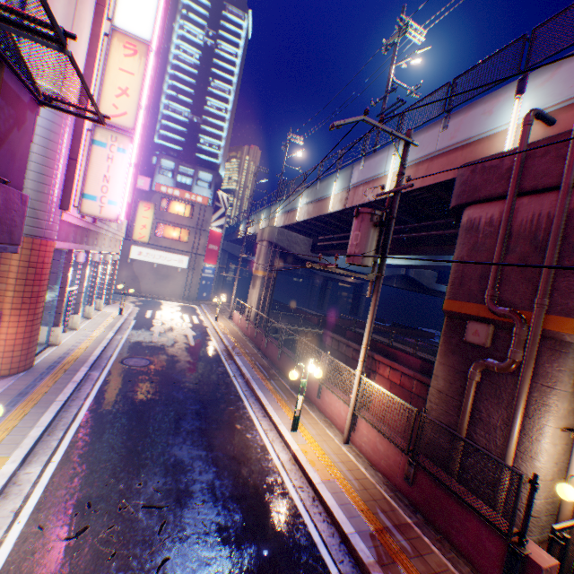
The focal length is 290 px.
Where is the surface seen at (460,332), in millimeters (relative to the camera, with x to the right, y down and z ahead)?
(4875, 1272, 8062)

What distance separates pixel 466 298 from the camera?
8008 mm

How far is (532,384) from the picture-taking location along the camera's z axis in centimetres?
636

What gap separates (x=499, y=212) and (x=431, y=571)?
8136 millimetres

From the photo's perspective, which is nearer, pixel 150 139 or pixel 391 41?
pixel 391 41

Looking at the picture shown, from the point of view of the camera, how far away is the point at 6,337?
29.5 ft

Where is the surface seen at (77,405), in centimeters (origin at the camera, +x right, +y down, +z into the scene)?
(-629, 357, 862)

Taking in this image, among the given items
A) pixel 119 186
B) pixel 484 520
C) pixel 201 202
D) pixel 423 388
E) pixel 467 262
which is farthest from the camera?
pixel 201 202

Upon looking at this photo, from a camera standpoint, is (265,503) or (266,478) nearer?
(265,503)

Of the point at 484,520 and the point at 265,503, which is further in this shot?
the point at 265,503

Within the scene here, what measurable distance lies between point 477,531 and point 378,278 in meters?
6.07

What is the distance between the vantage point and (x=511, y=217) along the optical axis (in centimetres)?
729

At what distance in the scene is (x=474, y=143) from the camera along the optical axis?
9.45 m

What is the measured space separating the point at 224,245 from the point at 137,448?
4450cm

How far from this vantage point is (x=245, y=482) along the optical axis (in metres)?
6.88

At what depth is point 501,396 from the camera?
686 cm

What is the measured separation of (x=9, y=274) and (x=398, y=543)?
1247 centimetres

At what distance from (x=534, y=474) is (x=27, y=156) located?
36.7 feet

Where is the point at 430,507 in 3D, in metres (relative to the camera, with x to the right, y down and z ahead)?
(3.22, 4.93, 6.43)

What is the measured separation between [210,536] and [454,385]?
6.89 meters

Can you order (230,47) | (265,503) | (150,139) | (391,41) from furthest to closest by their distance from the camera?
1. (230,47)
2. (150,139)
3. (391,41)
4. (265,503)

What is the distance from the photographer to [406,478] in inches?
276

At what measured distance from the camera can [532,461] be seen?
20.2ft
